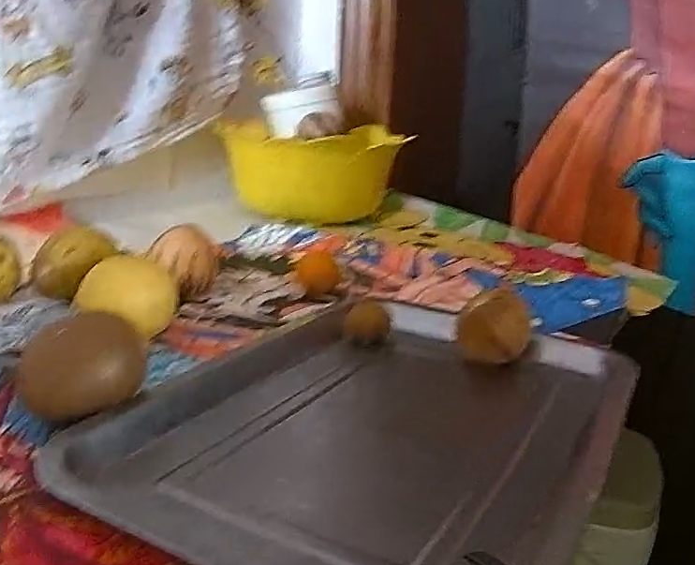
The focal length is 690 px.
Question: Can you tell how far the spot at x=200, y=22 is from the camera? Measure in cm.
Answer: 72.4 cm.

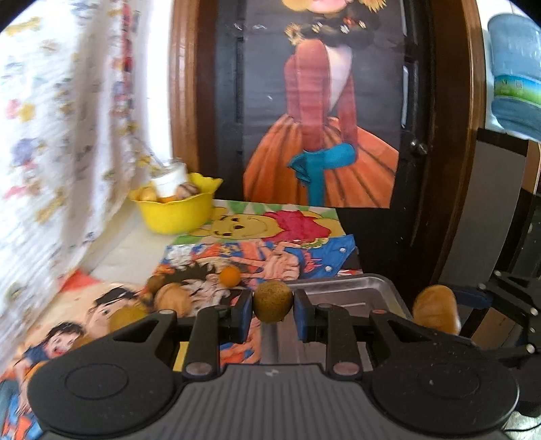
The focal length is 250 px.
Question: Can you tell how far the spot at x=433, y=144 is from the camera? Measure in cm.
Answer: 78.3 cm.

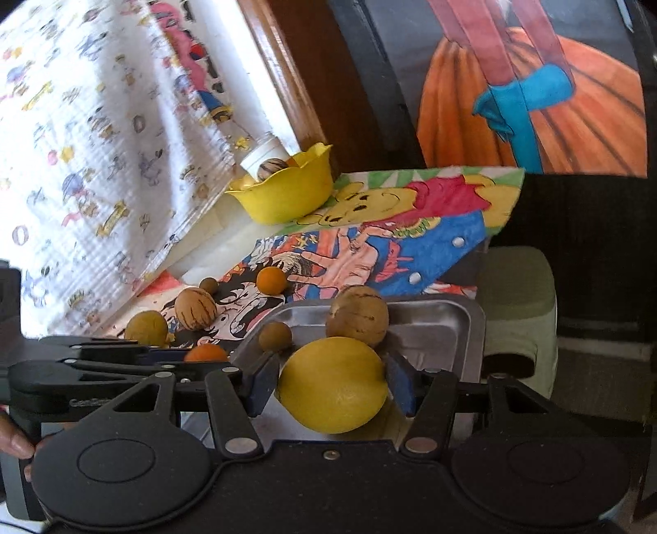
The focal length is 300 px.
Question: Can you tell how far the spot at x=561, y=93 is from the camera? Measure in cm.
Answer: 41.0 cm.

